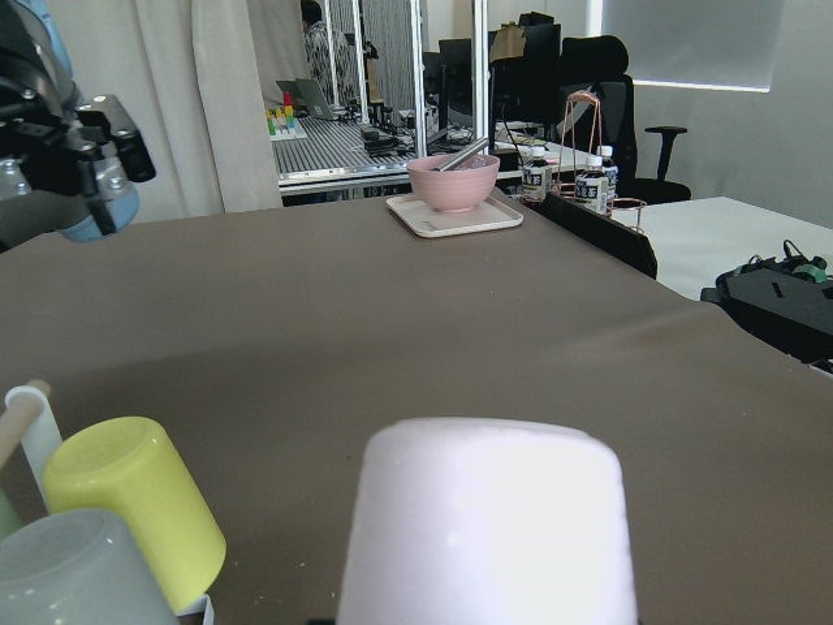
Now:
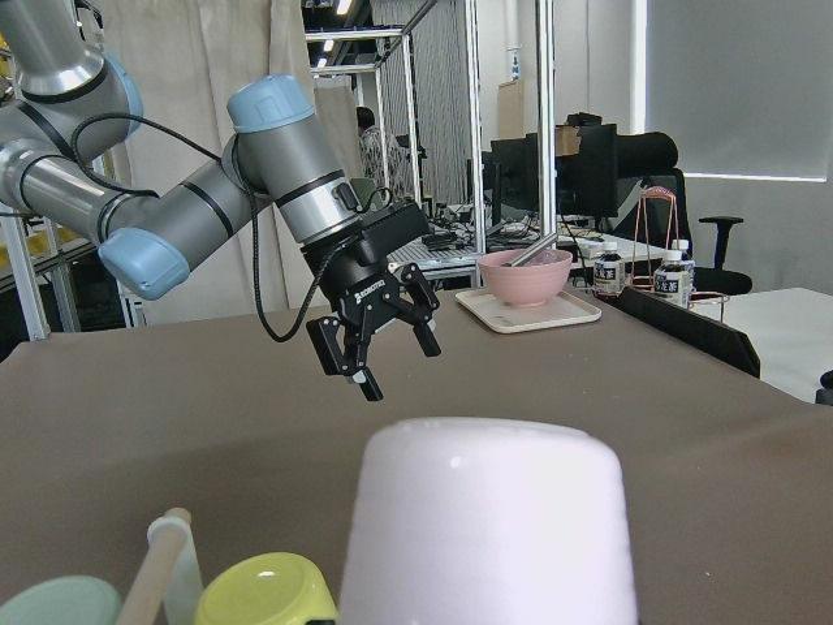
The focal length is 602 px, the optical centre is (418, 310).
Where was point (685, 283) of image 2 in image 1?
[604, 189]
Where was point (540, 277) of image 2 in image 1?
[467, 183]
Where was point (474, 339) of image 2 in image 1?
[398, 243]
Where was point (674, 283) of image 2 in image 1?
[594, 189]
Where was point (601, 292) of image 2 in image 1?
[528, 198]
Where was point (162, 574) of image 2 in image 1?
[13, 434]
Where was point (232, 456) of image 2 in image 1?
[146, 353]
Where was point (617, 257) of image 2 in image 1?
[544, 163]
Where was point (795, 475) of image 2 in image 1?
[662, 362]
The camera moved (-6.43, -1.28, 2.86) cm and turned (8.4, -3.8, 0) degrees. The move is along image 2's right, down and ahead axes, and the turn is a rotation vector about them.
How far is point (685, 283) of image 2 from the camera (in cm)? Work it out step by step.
Match in image 1: (604, 189)
Lens distortion: small
With the camera's turn undone = (604, 189) rotated by (-8.4, 3.8, 0) degrees = (645, 277)
Shift in x = 645 - 685 = -40 px
Pixels from centre = 645 - 418 = 227 px
Depth = (focal length * move right - pixels from centre * move ahead) / shift = (602 * (-6.43) - 227 * 2.86) / (-40) = (-3870.86 - 649.22) / (-40) = -4520.08 / (-40) = 113.0 cm
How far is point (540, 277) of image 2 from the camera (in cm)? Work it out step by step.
Match in image 1: (467, 183)
Lens distortion: small
With the camera's turn undone = (467, 183) rotated by (-8.4, 3.8, 0) degrees = (506, 272)
Shift in x = 506 - 540 = -34 px
Pixels from centre = 506 - 418 = 88 px
Depth = (focal length * move right - pixels from centre * move ahead) / shift = (602 * (-6.43) - 88 * 2.86) / (-34) = (-3870.86 - 251.68) / (-34) = -4122.54 / (-34) = 121.3 cm
